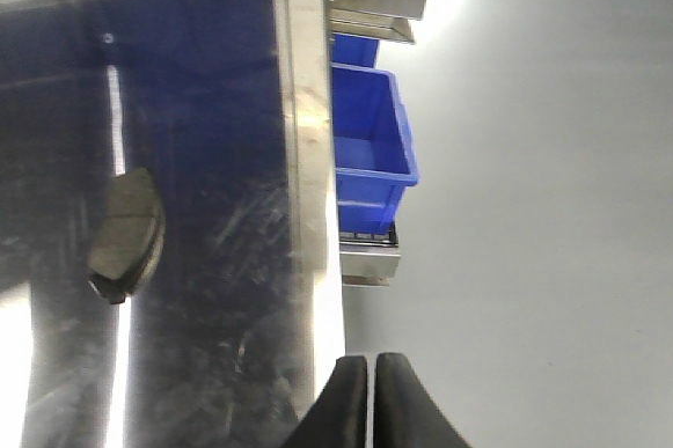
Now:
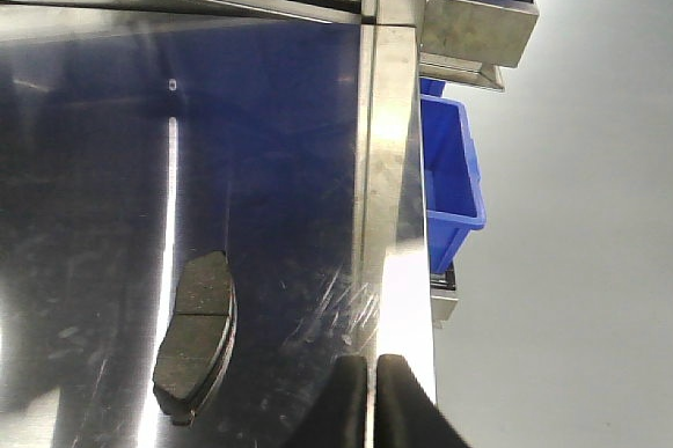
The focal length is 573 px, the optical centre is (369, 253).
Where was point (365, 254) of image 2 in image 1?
[278, 166]
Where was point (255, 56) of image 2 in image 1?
[173, 10]
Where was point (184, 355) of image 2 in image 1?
[116, 247]
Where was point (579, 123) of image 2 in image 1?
[510, 91]
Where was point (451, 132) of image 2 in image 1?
[384, 100]
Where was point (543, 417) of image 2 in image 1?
[487, 359]
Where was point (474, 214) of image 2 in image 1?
[407, 172]
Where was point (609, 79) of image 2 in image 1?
[536, 49]
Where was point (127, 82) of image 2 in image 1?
[53, 38]
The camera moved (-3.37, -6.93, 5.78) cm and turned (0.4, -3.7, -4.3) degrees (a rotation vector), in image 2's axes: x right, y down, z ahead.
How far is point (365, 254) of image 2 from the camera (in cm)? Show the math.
In image 1: (278, 166)
Lens distortion: small
Without the rotation = (278, 166) rotated by (-0.4, 3.7, 4.3) degrees = (322, 166)
Disparity in y = 166 - 254 = -88 px
Pixels from centre = 166 - 253 = -87 px
Depth = (focal length * move down - pixels from centre * move ahead) / disparity = (573 * (-6.93) - (-87) * 5.78) / (-88) = (-3970.89 - (-502.86)) / (-88) = -3468.03 / (-88) = 39.4 cm
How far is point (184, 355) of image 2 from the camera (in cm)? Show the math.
In image 1: (116, 247)
Lens distortion: small
Without the rotation = (116, 247) rotated by (-0.4, 3.7, 4.3) degrees = (160, 234)
Disparity in y = 234 - 355 = -121 px
Pixels from centre = 234 - 253 = -19 px
Depth = (focal length * move down - pixels from centre * move ahead) / disparity = (573 * (-6.93) - (-19) * 5.78) / (-121) = (-3970.89 - (-109.82)) / (-121) = -3861.07 / (-121) = 31.9 cm
